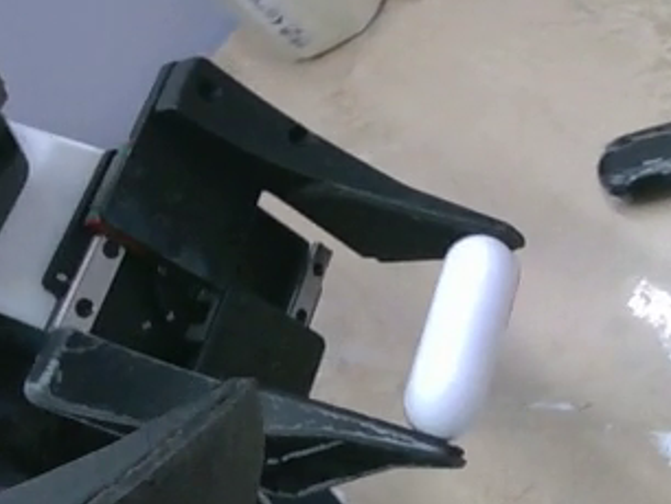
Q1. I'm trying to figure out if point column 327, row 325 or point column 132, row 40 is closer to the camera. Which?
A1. point column 327, row 325

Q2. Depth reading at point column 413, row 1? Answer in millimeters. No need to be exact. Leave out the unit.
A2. 647

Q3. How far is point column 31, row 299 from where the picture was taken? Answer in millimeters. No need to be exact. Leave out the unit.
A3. 270

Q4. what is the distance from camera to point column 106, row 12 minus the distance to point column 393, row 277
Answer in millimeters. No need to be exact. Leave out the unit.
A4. 216

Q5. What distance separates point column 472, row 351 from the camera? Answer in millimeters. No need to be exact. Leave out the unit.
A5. 254

